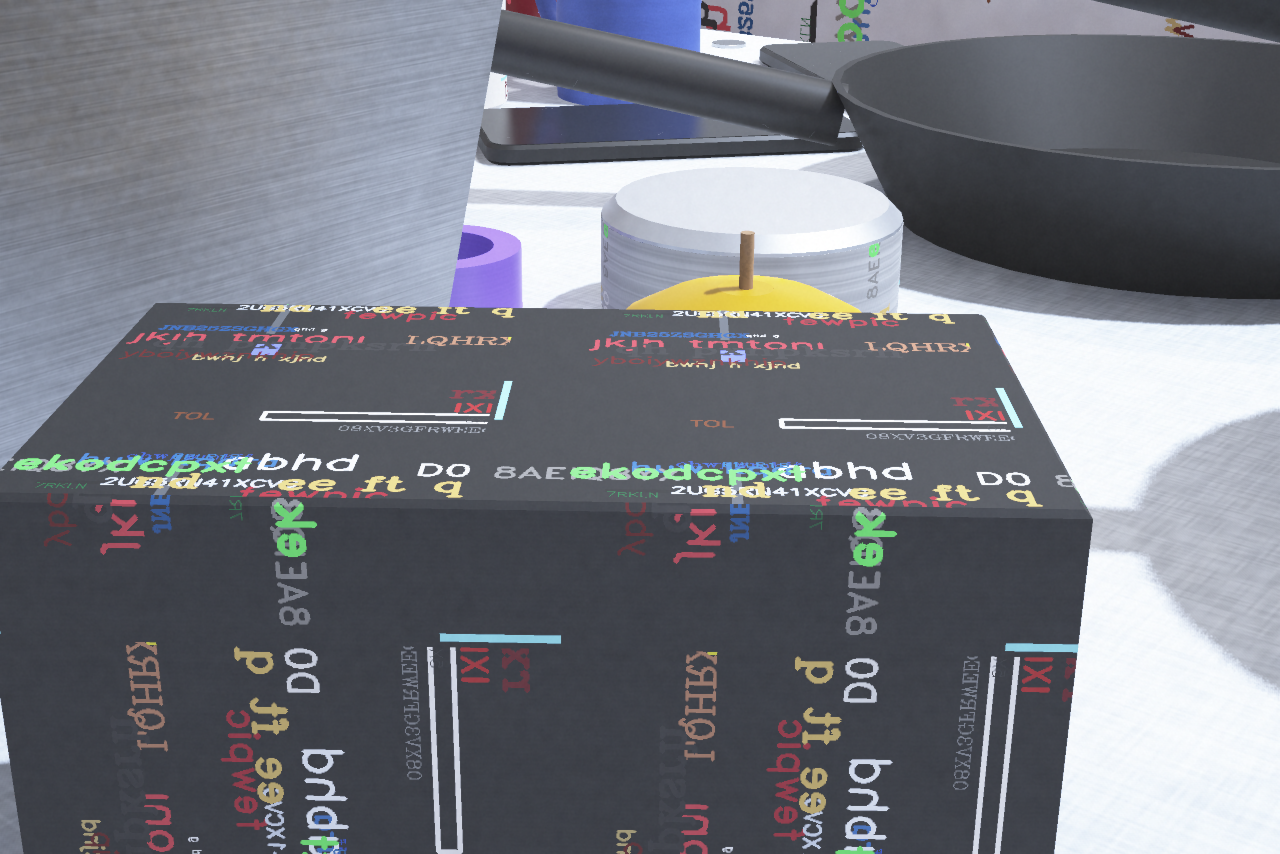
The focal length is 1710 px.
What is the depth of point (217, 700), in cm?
20.0
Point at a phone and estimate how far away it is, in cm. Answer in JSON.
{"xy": [630, 136], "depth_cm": 68.3}
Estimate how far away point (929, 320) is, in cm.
25.1
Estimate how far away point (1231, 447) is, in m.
0.407
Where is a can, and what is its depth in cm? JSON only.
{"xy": [785, 217], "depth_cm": 46.4}
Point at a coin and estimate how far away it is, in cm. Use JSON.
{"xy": [729, 44], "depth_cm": 93.2}
